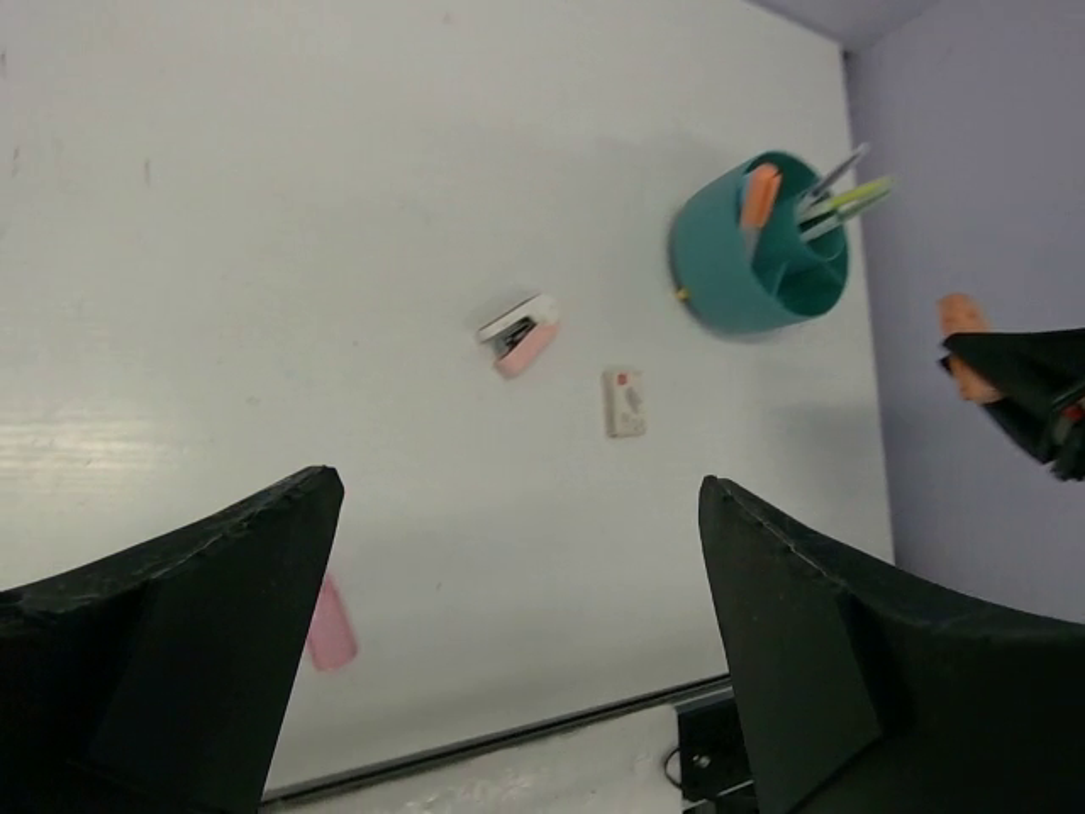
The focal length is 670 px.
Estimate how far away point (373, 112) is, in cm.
48.8
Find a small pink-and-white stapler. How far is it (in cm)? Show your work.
Position in the image: (521, 331)
Opposite edges: (495, 353), (558, 314)
Size in pixels = sqrt((558 - 495)^2 + (353 - 314)^2) = 74 px
Actual size: about 5.8 cm
Distance = focal length * actual size / size in pixels = 670 * 5.8 / 74 = 52.5 cm
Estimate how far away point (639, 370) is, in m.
0.587
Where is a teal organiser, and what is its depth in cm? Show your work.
Position in the image: (702, 246)
Opposite edges: (723, 177), (789, 322)
Size in pixels = sqrt((789 - 723)^2 + (322 - 177)^2) = 159 px
Actual size: about 13.3 cm
Distance = focal length * actual size / size in pixels = 670 * 13.3 / 159 = 56.0 cm
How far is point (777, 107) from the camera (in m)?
0.732
